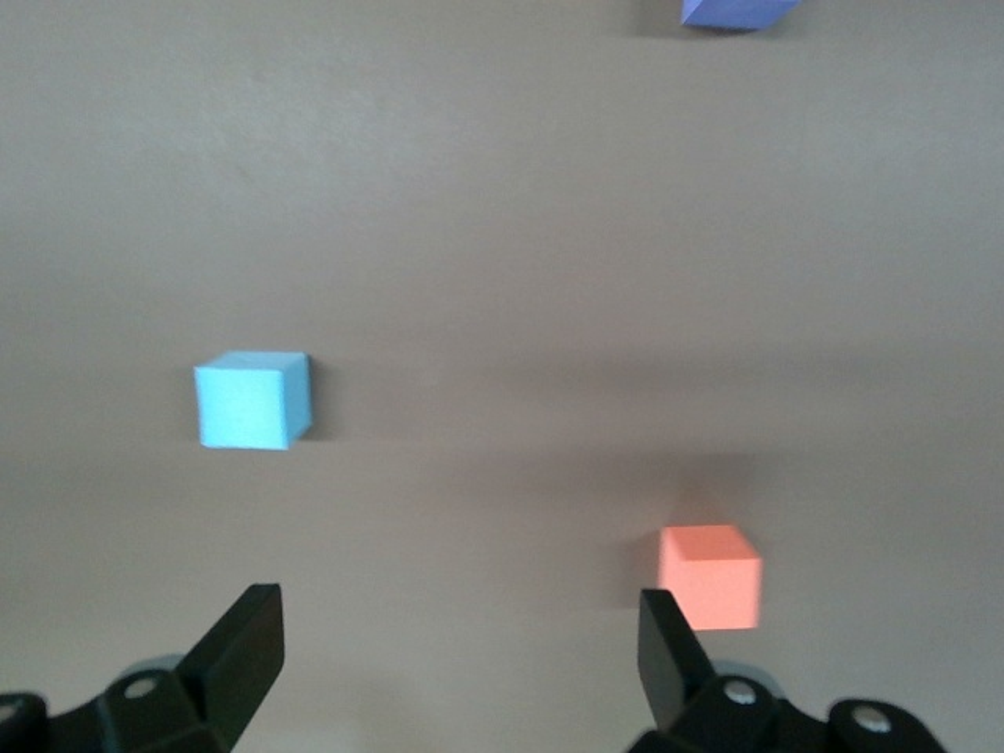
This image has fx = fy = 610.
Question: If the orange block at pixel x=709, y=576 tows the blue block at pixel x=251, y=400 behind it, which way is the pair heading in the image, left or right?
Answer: Right.

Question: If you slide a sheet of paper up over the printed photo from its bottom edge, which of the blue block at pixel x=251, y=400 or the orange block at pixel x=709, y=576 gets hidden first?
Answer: The orange block.

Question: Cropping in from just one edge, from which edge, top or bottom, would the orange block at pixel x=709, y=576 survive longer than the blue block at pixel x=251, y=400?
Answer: Top.

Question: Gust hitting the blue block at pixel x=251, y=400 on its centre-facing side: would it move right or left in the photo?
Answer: Left.

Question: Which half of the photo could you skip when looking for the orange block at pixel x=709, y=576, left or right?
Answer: Left.

